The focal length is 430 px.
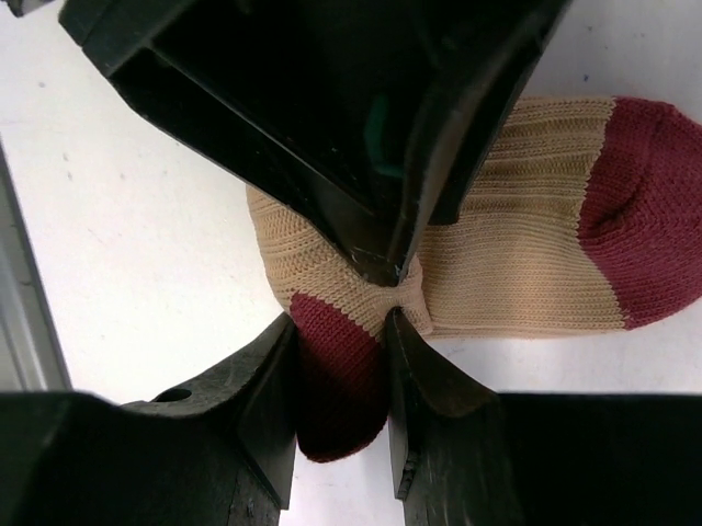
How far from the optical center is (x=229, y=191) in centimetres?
16.5

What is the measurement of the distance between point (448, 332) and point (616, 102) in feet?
0.28

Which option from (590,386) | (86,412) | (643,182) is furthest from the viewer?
(590,386)

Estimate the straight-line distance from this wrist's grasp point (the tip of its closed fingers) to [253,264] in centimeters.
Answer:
4.7

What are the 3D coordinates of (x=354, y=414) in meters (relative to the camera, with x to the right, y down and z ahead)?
(-0.001, 0.041, 0.116)

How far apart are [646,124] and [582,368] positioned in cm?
8.3

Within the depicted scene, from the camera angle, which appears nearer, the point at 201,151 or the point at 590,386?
the point at 201,151

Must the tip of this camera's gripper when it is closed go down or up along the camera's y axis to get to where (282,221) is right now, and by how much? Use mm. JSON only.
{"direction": "up", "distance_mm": 29}

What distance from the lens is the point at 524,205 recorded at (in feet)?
0.42

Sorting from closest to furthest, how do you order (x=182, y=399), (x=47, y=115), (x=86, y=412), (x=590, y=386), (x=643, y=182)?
1. (x=86, y=412)
2. (x=182, y=399)
3. (x=643, y=182)
4. (x=590, y=386)
5. (x=47, y=115)

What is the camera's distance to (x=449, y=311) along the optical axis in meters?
0.15

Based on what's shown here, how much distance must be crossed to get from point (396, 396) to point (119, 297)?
0.17 metres

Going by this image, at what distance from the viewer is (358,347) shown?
11.7 cm

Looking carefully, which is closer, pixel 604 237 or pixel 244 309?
pixel 604 237

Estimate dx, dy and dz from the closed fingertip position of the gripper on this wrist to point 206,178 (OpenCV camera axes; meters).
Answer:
(-0.054, -0.050, 0.017)

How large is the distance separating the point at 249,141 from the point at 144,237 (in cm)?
11.7

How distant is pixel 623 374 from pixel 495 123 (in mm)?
106

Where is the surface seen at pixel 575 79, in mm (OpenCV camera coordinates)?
(63, -53, 125)

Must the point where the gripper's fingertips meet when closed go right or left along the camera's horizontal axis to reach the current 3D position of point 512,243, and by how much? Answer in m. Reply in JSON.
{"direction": "right", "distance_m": 0.052}

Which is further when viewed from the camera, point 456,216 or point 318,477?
point 318,477

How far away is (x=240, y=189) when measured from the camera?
0.537ft

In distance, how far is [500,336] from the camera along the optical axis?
0.15 m

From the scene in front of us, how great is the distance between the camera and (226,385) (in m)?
0.08

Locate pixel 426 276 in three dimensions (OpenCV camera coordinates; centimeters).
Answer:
(2.2, 0.5, 14.3)

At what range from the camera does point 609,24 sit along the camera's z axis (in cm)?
11.9

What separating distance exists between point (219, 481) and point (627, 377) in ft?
0.46

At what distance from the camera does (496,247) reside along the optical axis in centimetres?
13.5
